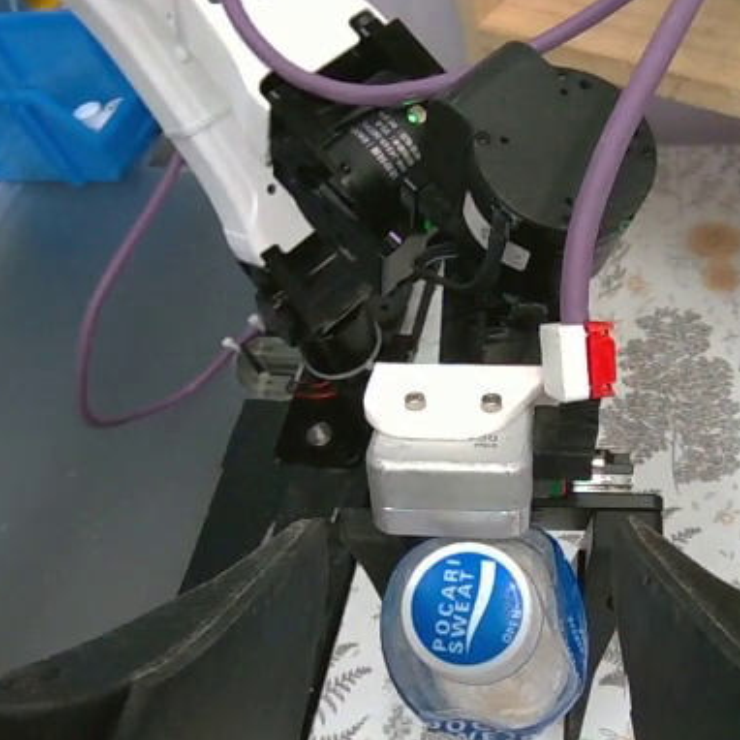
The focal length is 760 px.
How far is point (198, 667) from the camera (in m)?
0.080
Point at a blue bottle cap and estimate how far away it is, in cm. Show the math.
Pixel: (471, 622)
Opposite edges: (470, 543), (470, 684)
Span in the image = 684 − 543 = 141 px
Real span ≈ 3.0 cm
Depth = focal length × real span / span in the image = 760 × 3.0 / 141 = 16.2 cm
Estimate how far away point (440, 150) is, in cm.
24.1
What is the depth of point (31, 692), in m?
0.066
